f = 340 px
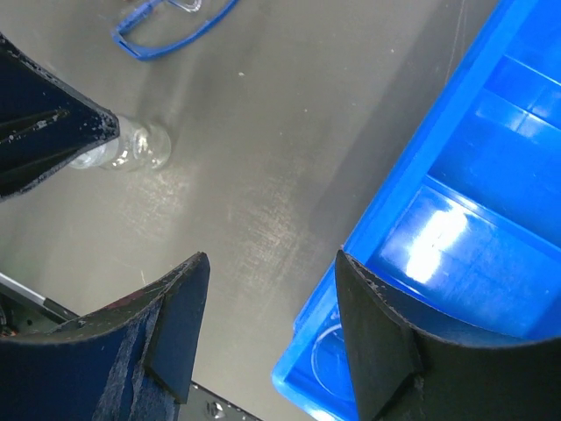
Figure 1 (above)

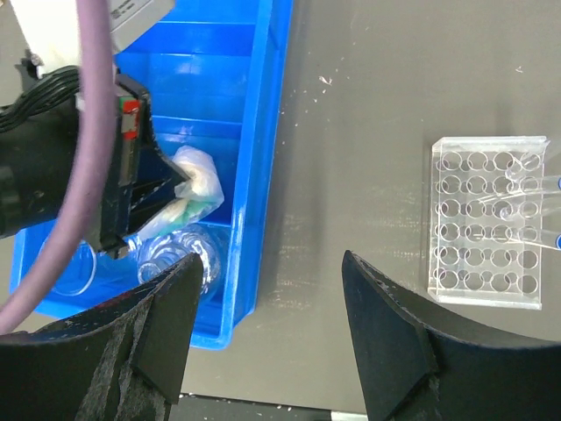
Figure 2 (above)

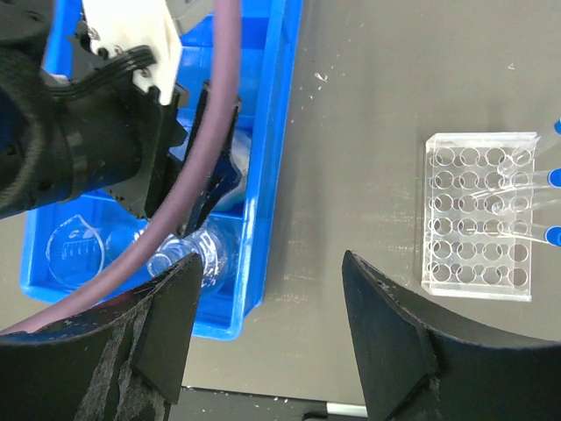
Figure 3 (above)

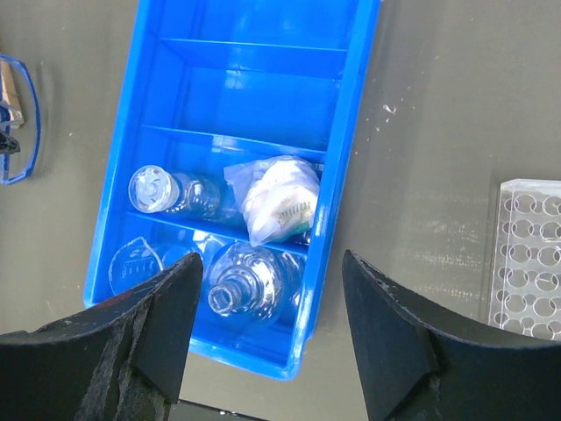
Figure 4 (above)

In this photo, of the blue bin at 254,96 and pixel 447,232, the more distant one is the blue bin at 254,96.
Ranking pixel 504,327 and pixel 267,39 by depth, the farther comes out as pixel 267,39.
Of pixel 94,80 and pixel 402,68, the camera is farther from pixel 94,80.
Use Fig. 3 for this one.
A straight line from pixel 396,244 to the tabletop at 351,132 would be 113 mm long.
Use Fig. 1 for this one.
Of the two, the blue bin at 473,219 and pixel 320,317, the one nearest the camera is pixel 320,317.
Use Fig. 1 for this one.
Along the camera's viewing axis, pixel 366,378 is 100 mm out.
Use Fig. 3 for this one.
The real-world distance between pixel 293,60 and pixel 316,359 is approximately 286 mm.
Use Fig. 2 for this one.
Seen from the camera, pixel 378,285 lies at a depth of 104 mm.
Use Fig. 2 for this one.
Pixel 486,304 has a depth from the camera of 288 mm.
